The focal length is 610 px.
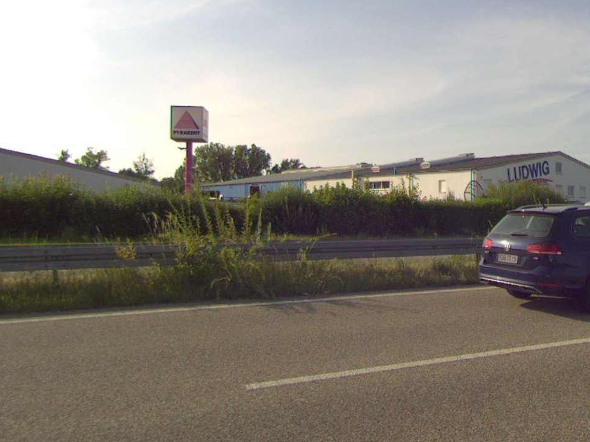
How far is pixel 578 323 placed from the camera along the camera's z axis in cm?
697

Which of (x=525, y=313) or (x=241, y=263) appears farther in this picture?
(x=241, y=263)

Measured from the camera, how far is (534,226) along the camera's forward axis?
7.72m

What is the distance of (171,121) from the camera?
40.0 metres

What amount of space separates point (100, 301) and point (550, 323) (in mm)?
5940

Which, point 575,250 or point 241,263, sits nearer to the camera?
point 575,250

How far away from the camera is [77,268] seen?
9.97 meters

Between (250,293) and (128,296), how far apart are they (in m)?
1.71

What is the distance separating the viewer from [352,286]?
32.9 ft

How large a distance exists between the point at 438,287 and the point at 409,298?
166 centimetres

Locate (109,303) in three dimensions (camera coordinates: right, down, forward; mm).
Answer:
(-2455, 1062, 8637)

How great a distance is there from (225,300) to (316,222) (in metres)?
22.7

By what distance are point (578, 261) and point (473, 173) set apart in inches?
2066

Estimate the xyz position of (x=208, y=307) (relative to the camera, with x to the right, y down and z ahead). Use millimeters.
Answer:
(-1105, 1100, 8255)

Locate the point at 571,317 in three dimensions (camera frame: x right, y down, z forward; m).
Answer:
(3.59, 1.21, 7.47)

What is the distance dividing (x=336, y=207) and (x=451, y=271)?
79.7 feet

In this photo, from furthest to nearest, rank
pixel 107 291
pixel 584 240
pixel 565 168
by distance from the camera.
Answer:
pixel 565 168 → pixel 107 291 → pixel 584 240

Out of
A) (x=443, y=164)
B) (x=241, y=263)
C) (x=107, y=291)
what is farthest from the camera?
(x=443, y=164)

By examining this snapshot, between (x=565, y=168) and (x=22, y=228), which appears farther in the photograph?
(x=565, y=168)

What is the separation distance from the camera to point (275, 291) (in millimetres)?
9420

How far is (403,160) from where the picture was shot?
77.6m

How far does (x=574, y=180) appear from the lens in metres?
68.6

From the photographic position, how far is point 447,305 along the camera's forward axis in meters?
7.47
